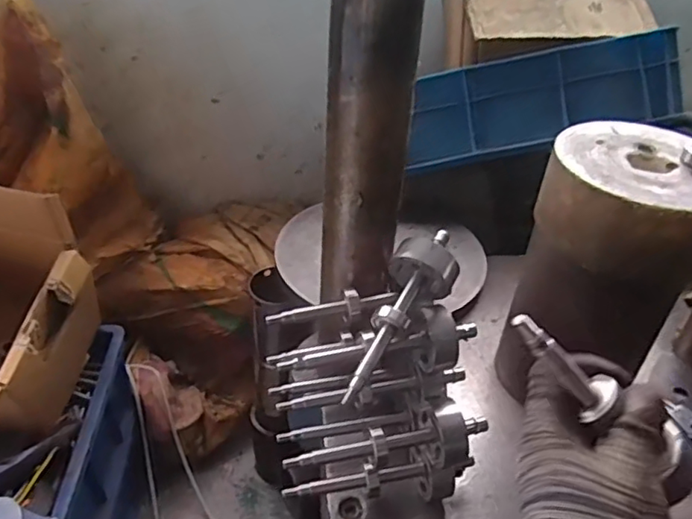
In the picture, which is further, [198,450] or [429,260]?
[198,450]

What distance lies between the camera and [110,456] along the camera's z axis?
0.821m

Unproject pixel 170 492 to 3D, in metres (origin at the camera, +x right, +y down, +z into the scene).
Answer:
(-0.289, 0.383, 0.955)

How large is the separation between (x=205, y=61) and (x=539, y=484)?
2.955 ft

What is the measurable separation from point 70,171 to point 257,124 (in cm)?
32.9

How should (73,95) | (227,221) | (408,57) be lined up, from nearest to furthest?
(408,57) → (73,95) → (227,221)

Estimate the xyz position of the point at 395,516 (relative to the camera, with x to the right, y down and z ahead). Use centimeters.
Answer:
(4.1, 21.5, 48.9)

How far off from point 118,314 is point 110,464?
26.6 centimetres

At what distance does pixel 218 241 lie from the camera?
1053mm

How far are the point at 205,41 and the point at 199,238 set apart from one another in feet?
1.128

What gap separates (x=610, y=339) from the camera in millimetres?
503

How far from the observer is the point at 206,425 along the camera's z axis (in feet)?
3.302

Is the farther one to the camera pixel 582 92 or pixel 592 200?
pixel 582 92

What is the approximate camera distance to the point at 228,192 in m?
1.144

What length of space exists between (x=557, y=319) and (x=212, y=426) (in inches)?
27.18

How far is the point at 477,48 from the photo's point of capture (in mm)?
818

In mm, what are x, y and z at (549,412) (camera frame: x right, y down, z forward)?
(110, 83, 320)

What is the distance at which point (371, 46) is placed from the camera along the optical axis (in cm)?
38.9

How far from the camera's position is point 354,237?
48.4cm

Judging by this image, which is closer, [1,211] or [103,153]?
[1,211]

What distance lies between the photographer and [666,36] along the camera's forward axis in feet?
2.500

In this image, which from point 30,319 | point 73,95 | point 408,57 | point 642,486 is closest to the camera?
point 642,486

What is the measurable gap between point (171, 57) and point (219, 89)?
0.310ft
